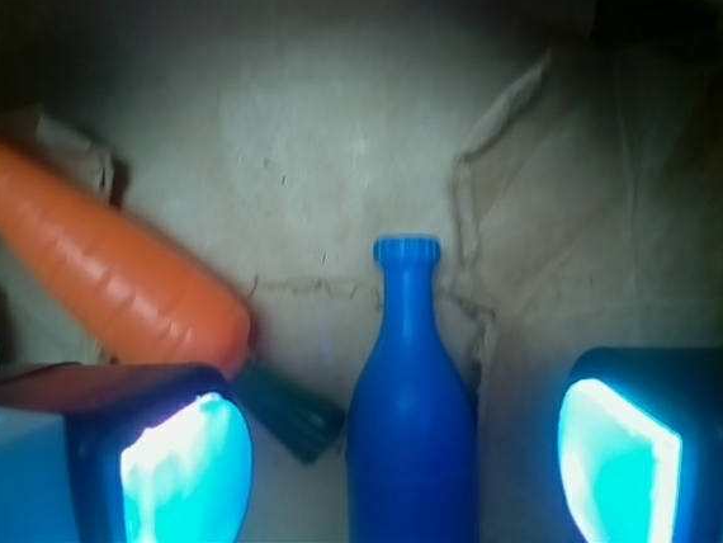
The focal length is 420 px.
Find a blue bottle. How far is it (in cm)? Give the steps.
Position in the image: (412, 457)
Edges: (355, 389), (464, 389)
Span in pixels = 464 - 355 = 109 px
Physical span ≈ 2.7 cm
Depth = focal length * physical span / span in pixels = 420 * 2.7 / 109 = 10.4 cm
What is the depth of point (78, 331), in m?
0.113
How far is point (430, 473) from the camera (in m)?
0.096
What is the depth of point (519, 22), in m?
0.115
